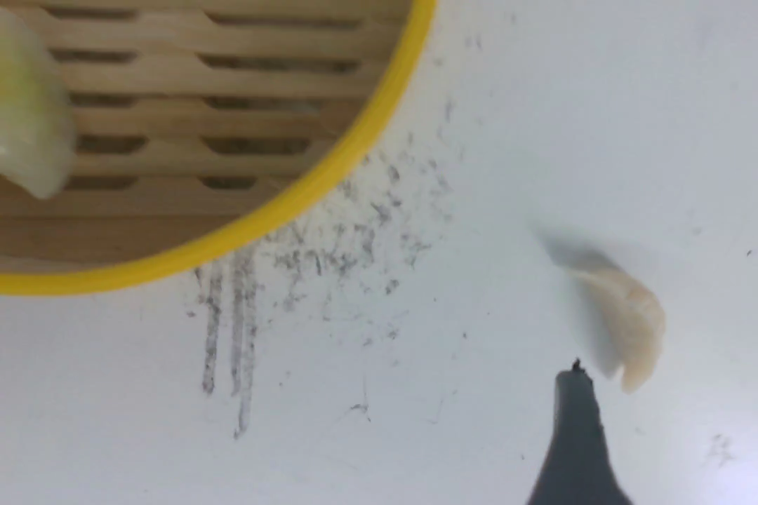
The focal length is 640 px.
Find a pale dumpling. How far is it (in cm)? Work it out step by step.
Position in the image: (36, 111)
Edges: (38, 37), (38, 198)
Apparent span = 198 − 37 = 161 px
Real span ≈ 5.1 cm
Distance from the camera = focal length × real span / apparent span = 640 × 5.1 / 161 = 20.3 cm
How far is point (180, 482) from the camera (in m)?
0.251
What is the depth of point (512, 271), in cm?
25.8
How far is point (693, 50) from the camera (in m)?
0.259
